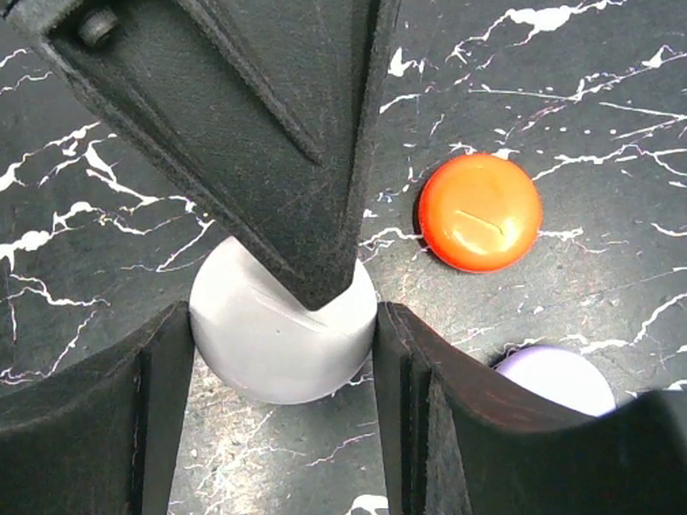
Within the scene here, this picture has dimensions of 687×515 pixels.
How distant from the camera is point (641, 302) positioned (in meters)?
0.23

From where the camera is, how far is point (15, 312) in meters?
0.23

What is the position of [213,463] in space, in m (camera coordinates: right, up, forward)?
(-0.056, -0.088, 0.228)

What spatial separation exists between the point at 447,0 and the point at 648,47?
0.09m

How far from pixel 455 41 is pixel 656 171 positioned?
10.6cm

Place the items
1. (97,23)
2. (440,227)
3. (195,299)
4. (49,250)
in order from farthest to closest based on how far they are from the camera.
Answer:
(49,250), (440,227), (195,299), (97,23)

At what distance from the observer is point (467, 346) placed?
233mm

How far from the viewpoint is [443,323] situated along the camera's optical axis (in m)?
0.23

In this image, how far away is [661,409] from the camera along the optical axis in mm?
40

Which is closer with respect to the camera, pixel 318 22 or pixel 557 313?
pixel 318 22

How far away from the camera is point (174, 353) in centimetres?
12.0

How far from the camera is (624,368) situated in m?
0.23

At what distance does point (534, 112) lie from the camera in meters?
0.24

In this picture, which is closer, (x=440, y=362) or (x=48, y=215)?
(x=440, y=362)

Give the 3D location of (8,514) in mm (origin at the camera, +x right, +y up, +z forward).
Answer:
(-36, -27, 55)

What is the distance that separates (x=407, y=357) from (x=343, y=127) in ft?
0.15

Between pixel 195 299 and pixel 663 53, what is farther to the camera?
pixel 663 53

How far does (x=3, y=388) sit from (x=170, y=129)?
0.20m

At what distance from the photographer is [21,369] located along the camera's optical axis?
0.23 meters

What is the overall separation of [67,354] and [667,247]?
0.876ft

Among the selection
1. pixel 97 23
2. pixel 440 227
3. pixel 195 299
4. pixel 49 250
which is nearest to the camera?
pixel 97 23

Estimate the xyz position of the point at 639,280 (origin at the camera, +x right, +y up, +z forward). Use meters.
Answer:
(0.127, -0.010, 0.236)

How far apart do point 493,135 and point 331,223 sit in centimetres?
15.3
